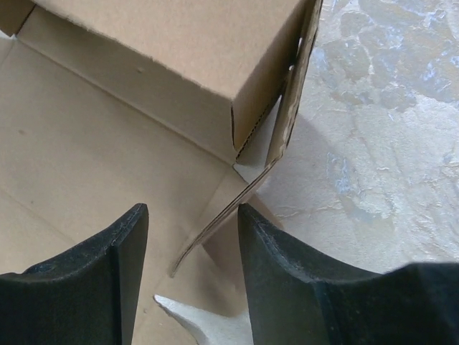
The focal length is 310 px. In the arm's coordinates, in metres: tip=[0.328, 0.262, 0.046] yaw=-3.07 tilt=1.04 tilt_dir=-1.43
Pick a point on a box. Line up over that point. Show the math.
Box: at (95, 115)
Where the gripper would land: (200, 211)
Error right in the picture ≈ -0.067 m
Error up in the picture ≈ 0.061 m
Picture right, in the arm's axes = (cos(yaw), sin(yaw)) = (cos(-3.07), sin(-3.07)) = (-0.997, -0.072)
Picture up, in the arm's axes = (-sin(yaw), cos(yaw)) = (0.072, -0.997)
Move = error right * picture right + error up * picture up = -0.067 * (-0.997, -0.072) + 0.061 * (0.072, -0.997) = (0.071, -0.056) m
Goal = tip + move = (0.328, 0.262) + (0.071, -0.056) = (0.399, 0.206) m
Distance to move = sqrt(0.071^2 + (-0.056)^2) = 0.090 m
Lined up already (within 0.02 m)? 0.090 >= 0.02, so no
